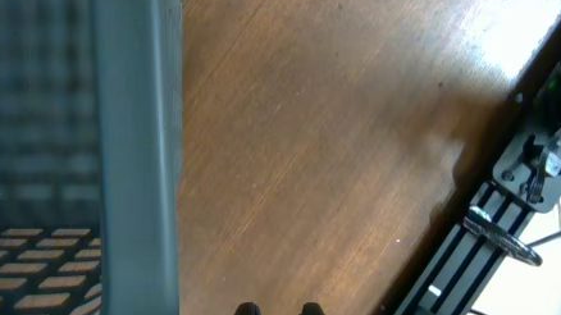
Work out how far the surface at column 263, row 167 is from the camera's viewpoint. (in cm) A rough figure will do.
about 38 cm
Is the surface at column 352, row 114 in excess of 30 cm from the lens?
yep
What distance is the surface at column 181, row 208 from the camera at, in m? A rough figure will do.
about 0.37 m
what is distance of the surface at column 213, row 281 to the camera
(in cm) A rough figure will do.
about 38 cm
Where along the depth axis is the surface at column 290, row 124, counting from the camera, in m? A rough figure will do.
about 0.38 m
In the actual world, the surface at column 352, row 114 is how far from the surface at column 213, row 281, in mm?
about 197 mm
